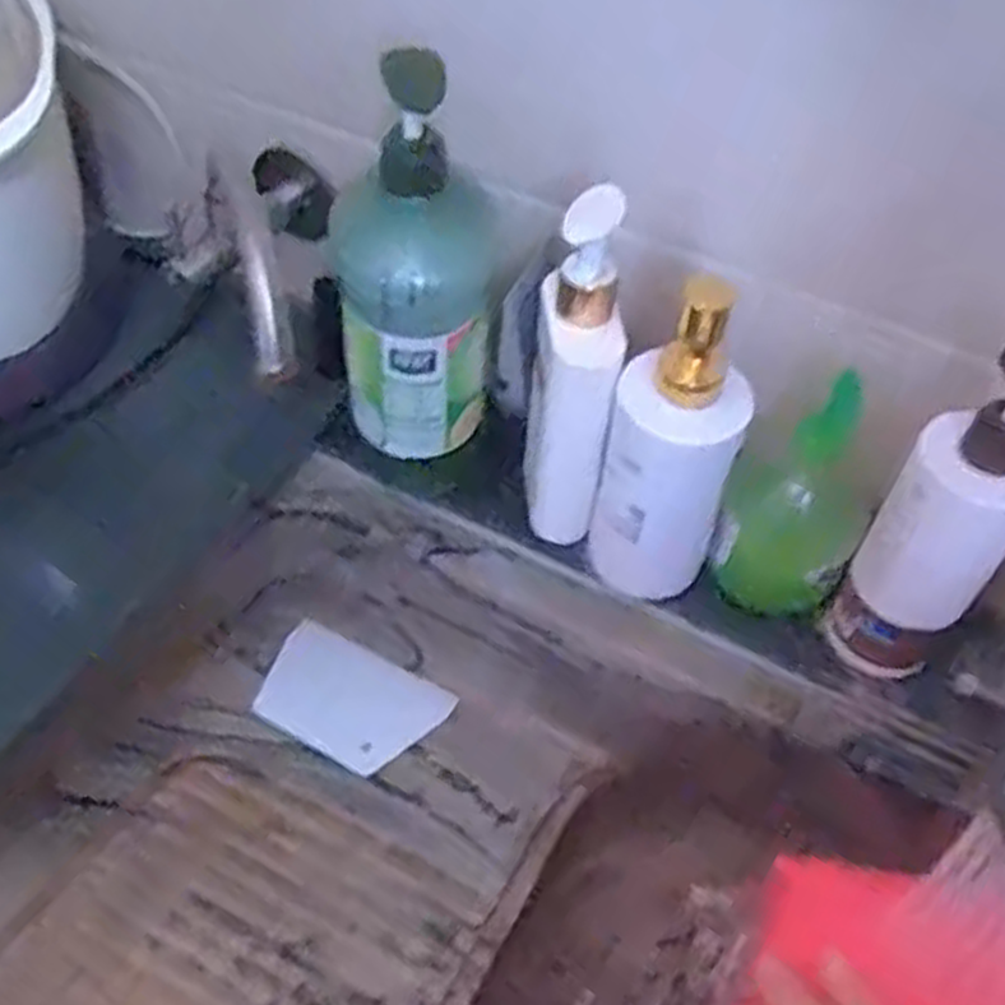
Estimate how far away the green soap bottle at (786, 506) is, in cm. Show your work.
Endpoints: (845, 369), (775, 615)
Actual size ≈ 15.0 cm
Apparent size = √((845 − 775)² + (615 − 369)²) = 256 px
Focal length ≈ 1020 px
Depth = focal length × actual size / apparent size = 1020 × 15.0 / 256 = 59.8 cm
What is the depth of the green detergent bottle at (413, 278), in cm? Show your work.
Endpoints: (413, 47), (413, 460)
Actual size ≈ 23.9 cm
Apparent size = 460 − 47 = 413 px
Depth = focal length × actual size / apparent size = 1020 × 23.9 / 413 = 59.0 cm
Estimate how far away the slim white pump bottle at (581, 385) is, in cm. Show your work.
Endpoints: (597, 184), (564, 544)
Actual size ≈ 21.0 cm
Apparent size = √((597 − 564)² + (544 − 184)²) = 362 px
Depth = focal length × actual size / apparent size = 1020 × 21.0 / 362 = 59.2 cm
